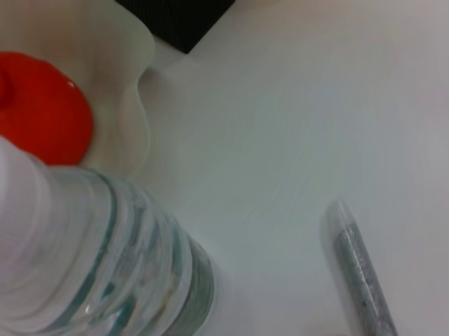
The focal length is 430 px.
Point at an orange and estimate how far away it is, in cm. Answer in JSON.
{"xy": [42, 108], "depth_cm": 24.6}
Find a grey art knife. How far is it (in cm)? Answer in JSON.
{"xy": [361, 274], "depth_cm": 22.8}
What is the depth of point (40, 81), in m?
0.254
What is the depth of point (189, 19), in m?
0.278
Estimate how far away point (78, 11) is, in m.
0.280
